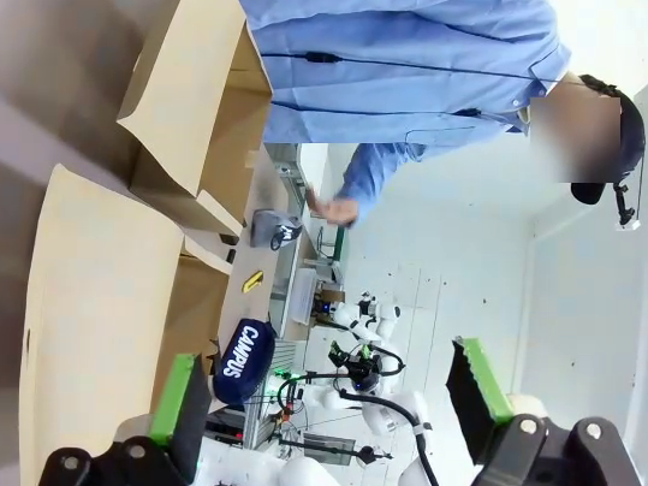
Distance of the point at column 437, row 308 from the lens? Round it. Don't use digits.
Twelve feet

